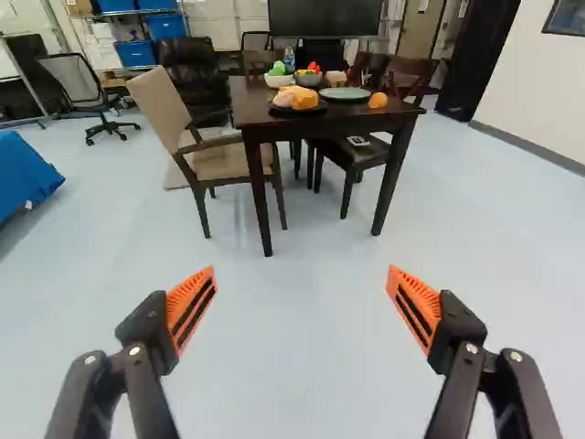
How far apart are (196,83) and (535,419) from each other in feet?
12.636

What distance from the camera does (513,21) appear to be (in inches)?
92.50

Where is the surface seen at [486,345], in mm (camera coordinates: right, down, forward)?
(794, 496, 913)

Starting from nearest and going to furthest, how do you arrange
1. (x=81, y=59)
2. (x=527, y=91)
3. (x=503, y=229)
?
(x=503, y=229), (x=81, y=59), (x=527, y=91)

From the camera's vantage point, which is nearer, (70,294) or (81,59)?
(70,294)

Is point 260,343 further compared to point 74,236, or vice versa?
point 74,236

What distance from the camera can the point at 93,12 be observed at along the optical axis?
2636 mm

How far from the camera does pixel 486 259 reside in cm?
126.5

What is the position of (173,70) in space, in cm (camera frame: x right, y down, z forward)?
(-173.3, -214.7, 291.2)

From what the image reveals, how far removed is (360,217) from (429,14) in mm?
4835

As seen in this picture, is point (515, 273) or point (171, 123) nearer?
point (171, 123)

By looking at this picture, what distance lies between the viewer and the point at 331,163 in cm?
216.9

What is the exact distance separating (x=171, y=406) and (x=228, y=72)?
417.0 cm

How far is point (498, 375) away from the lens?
0.101 m

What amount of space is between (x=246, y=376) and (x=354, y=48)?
17.371 ft

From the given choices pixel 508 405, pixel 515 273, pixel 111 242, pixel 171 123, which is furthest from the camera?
pixel 111 242

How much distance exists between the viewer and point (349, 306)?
1.032 meters

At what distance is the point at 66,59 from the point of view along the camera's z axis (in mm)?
2022

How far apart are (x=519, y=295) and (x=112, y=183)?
2.963m

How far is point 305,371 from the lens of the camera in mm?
834

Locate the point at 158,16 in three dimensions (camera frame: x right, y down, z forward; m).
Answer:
(-1.946, -2.913, 2.870)

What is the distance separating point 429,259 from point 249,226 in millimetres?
1112

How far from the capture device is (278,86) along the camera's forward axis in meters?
1.223
